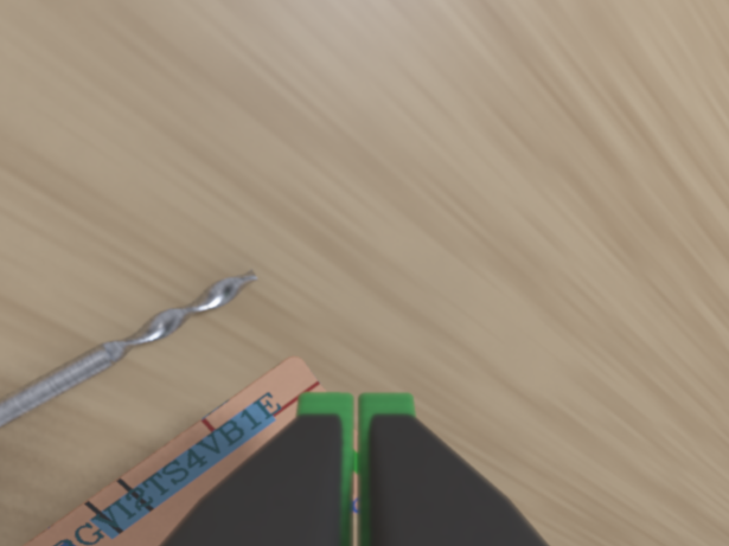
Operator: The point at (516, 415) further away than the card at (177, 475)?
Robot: yes
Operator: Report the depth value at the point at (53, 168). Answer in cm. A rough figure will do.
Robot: Roughly 10 centimetres from the viewpoint.
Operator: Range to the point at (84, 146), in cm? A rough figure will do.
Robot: Around 10 centimetres.
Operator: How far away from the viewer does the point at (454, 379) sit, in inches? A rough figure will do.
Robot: That's 6 inches.
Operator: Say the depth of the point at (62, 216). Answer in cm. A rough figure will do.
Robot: 10 centimetres, roughly.
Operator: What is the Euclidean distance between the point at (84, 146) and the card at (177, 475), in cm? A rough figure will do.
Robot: Around 8 centimetres.
